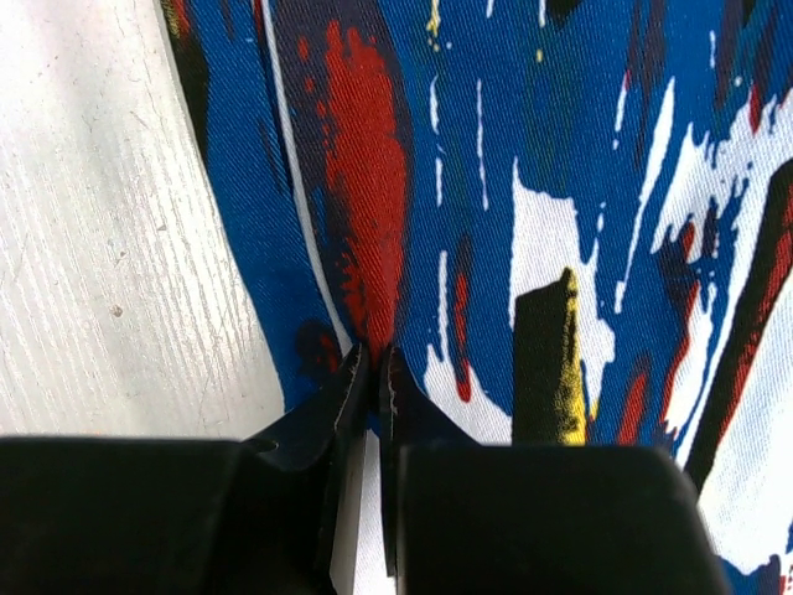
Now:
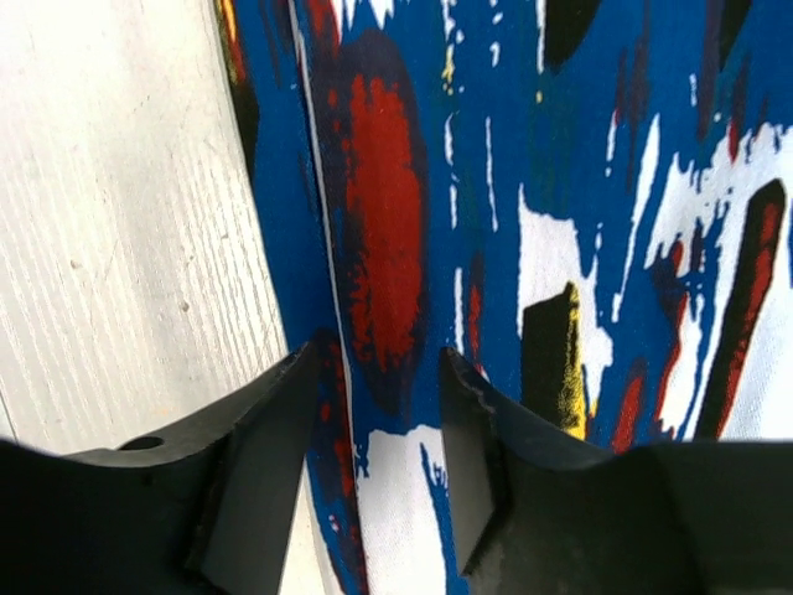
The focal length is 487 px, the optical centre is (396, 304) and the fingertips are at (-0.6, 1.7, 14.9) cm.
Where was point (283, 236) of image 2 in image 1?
[249, 221]
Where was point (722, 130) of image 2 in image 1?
[744, 96]
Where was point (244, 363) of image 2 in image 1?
[192, 374]
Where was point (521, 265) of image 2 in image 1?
[513, 249]
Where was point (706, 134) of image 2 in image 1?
[725, 101]
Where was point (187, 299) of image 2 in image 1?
[120, 302]
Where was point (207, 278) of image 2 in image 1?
[143, 277]
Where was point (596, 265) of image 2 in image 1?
[597, 250]
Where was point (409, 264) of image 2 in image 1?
[393, 247]
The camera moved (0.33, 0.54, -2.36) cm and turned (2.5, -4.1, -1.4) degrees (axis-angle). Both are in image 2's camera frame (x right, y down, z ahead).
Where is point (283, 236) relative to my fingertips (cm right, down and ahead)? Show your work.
Same point in image 1: (249, 221)
Lens distortion: small
Corrected for the turn = (249, 221) rotated by (-2.5, 4.1, 1.4) degrees = (289, 241)
Disparity in x = 289 - 283 = 6 px, too small to triangulate
Depth by eye ≈ 15.7 cm
Right of the camera = (x - centre x) · depth / focal length = (283 - 396) · 15.7 / 487 = -3.6 cm
Down from the camera = (y - centre y) · depth / focal length = (236 - 304) · 15.7 / 487 = -2.2 cm
Offset = (right, down, depth) - fingertips = (-3.6, -2.2, 15.7) - (-0.6, 1.7, 14.9) = (-3.0, -3.9, 0.8) cm
Between the fingers? no
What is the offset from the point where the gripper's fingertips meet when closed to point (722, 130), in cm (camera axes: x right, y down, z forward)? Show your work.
Same point in image 1: (744, 96)
Lens distortion: small
Corrected for the turn = (744, 96) rotated by (-2.5, 4.1, 1.4) degrees = (798, 119)
Disparity in x = 798 - 722 = 76 px
Pixels from centre = 798 - 396 = 402 px
Depth = (focal length · move right - pixels from centre · move ahead) / disparity = (487 · 0.33 - 402 · (-2.36)) / 76 = (160.71 - (-948.72)) / 76 = 1109.43 / 76 = 14.6 cm
Right of the camera ≈ 9.9 cm
Down from the camera ≈ -5.3 cm
Offset = (right, down, depth) - fingertips = (9.9, -5.3, 14.6) - (-0.6, 1.7, 14.9) = (10.5, -7.0, -0.3) cm
Between the fingers? no
